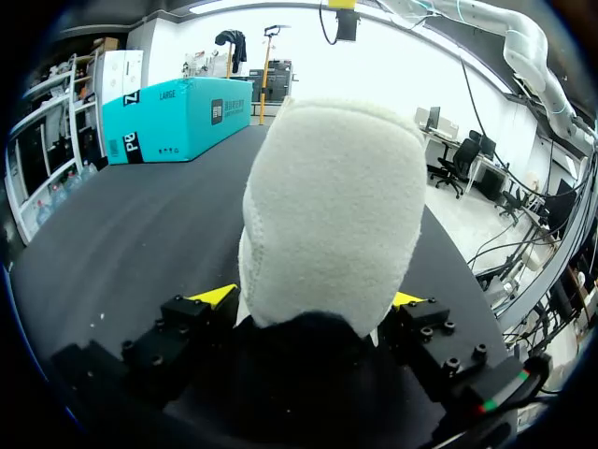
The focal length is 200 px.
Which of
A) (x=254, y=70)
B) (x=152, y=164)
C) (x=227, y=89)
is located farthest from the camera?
(x=254, y=70)

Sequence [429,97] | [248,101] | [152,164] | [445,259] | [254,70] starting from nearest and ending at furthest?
[445,259], [152,164], [248,101], [254,70], [429,97]

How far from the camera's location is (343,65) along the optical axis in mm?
2248

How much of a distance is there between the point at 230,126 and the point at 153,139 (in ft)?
0.738

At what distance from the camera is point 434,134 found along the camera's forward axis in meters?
2.507

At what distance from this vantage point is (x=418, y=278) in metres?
0.153

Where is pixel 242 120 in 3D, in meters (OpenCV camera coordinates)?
(-0.195, -0.301, 0.531)

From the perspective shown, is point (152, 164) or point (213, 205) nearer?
point (213, 205)

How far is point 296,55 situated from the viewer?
2.147 meters

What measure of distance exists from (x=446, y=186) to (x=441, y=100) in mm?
1594

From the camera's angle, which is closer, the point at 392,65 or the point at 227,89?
the point at 227,89

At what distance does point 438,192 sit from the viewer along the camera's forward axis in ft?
7.932

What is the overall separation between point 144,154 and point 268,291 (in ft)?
1.360

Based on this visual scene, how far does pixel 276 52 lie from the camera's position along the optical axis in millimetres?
2081

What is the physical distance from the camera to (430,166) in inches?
122.73

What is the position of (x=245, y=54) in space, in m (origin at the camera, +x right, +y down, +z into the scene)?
(-0.768, -2.067, 1.762)

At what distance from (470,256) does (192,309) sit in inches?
80.10

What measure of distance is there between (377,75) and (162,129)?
321.6 centimetres

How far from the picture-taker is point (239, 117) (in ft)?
1.642

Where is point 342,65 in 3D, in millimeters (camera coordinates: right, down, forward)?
(542, -2261, 2252)

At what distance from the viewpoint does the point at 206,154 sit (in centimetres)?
33.9

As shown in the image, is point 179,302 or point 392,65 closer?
point 179,302

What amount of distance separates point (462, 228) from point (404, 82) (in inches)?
94.70
